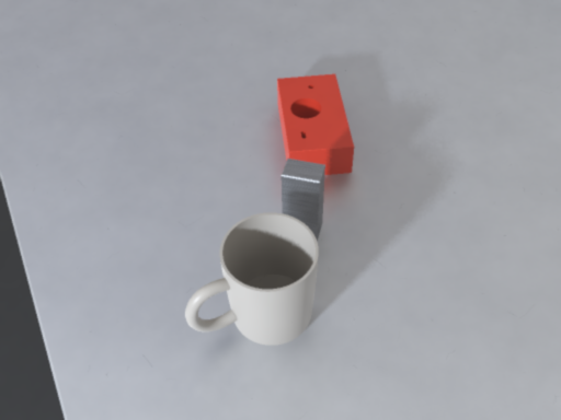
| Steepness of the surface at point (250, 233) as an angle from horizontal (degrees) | 89 degrees |
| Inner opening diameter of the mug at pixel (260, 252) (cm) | 7.0 centimetres |
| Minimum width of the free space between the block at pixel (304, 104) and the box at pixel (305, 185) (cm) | 5.1 centimetres |
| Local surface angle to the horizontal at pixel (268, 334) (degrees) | 87 degrees |
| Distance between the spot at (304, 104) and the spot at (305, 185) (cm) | 16.4 centimetres |
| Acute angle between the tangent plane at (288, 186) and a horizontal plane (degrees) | 90 degrees |
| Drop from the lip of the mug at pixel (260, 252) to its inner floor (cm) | 7.8 centimetres |
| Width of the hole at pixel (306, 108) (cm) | 3.2 centimetres |
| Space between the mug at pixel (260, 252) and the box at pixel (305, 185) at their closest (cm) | 4.4 centimetres |
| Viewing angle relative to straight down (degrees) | 40 degrees |
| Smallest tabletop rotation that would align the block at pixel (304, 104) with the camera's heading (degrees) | 5 degrees |
